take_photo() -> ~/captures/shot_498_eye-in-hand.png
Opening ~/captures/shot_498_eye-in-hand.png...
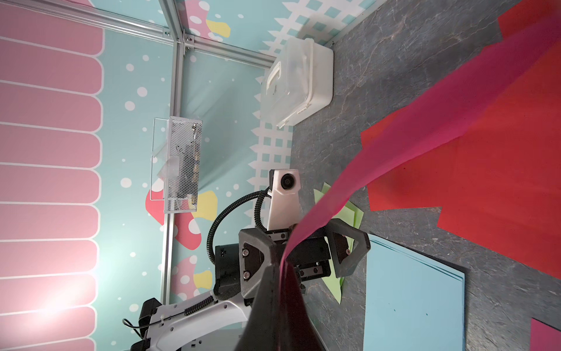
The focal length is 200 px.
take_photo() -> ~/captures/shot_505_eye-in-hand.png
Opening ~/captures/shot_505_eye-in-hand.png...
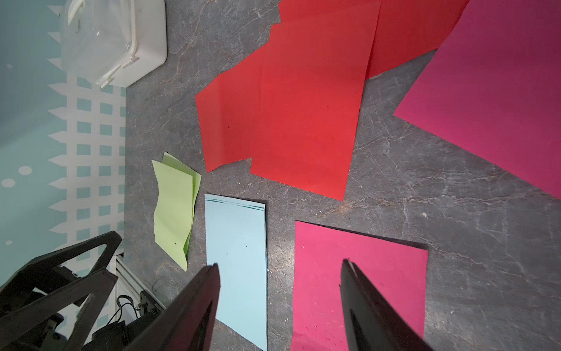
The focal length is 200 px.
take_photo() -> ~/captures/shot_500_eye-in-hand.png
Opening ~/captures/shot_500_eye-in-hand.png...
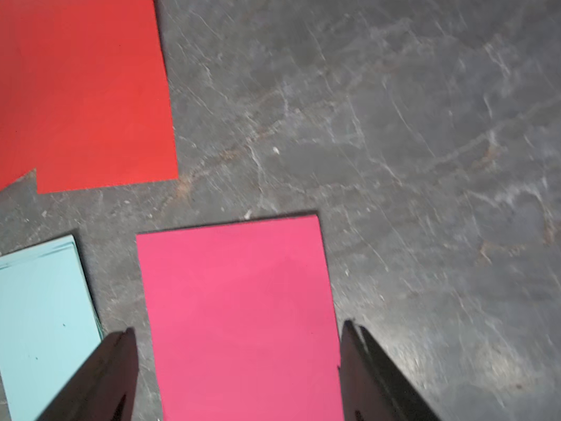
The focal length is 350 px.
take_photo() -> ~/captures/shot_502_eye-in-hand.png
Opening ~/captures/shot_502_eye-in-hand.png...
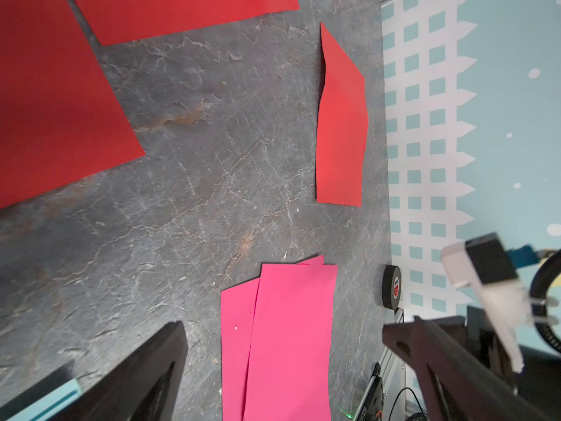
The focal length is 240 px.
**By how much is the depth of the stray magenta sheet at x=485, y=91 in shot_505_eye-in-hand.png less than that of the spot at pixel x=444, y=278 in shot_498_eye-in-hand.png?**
8.2 centimetres

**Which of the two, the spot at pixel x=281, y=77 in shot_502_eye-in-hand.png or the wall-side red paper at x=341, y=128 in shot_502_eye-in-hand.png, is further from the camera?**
the wall-side red paper at x=341, y=128 in shot_502_eye-in-hand.png

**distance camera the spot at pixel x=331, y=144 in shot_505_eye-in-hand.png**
24.4 centimetres

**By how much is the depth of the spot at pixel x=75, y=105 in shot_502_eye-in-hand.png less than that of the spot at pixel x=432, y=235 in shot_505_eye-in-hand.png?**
7.5 centimetres

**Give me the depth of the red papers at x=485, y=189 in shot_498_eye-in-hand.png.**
21.9 centimetres

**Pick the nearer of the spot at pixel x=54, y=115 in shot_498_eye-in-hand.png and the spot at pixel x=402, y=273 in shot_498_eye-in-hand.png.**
the spot at pixel x=402, y=273 in shot_498_eye-in-hand.png

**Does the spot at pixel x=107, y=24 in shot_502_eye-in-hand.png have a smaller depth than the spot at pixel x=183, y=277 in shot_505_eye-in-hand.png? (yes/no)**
yes

